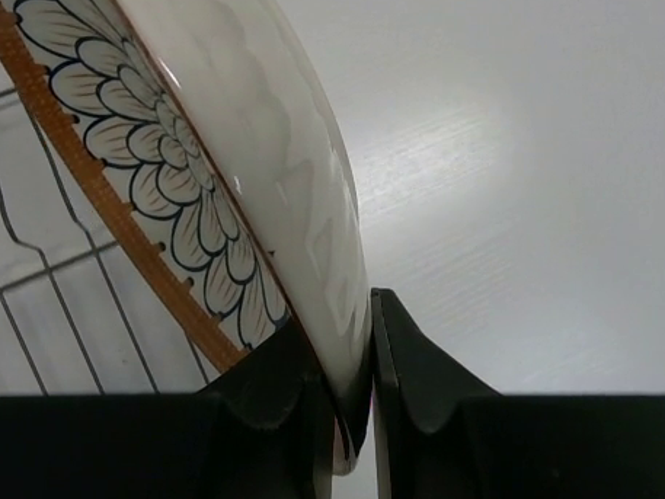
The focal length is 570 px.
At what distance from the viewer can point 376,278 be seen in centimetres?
39.2

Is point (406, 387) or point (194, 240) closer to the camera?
point (406, 387)

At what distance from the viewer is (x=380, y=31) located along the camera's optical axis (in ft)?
1.281

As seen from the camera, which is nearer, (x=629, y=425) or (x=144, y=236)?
(x=629, y=425)

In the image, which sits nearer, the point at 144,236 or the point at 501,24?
the point at 144,236

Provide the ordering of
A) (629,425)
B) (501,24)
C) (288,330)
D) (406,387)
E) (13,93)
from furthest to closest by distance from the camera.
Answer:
1. (501,24)
2. (13,93)
3. (288,330)
4. (406,387)
5. (629,425)

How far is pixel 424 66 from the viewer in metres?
0.394

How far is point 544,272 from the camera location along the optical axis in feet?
1.330

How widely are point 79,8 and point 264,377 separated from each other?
0.151m

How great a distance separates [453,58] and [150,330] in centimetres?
27.8

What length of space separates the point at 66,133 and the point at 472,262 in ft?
0.896

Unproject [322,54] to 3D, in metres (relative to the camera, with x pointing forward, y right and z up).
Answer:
(0.387, -0.007, 0.134)

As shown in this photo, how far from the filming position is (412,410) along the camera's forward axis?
71 millimetres

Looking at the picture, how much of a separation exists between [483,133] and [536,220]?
7.3cm

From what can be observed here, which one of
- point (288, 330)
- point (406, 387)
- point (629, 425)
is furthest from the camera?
point (288, 330)

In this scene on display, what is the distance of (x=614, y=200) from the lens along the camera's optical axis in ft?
1.343

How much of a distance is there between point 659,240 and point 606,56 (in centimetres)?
14.3

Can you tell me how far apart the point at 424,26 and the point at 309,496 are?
1.206 ft

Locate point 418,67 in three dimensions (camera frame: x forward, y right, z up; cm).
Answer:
(39.4, 6.0, 12.8)

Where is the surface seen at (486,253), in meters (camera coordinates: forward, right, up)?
(0.400, 0.109, -0.003)

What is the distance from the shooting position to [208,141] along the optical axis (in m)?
0.078

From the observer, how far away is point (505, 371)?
0.404 meters

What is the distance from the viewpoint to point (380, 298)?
131 millimetres
